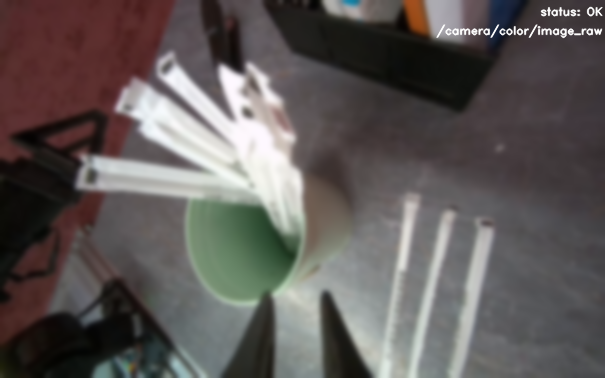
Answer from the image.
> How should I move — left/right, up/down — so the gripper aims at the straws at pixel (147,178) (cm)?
Left: 10.4 cm / up: 2.8 cm
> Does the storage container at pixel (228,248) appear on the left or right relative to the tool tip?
Left
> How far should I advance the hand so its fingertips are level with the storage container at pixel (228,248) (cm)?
Roughly 8.8 cm
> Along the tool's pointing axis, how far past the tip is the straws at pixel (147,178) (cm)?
Roughly 6.7 cm
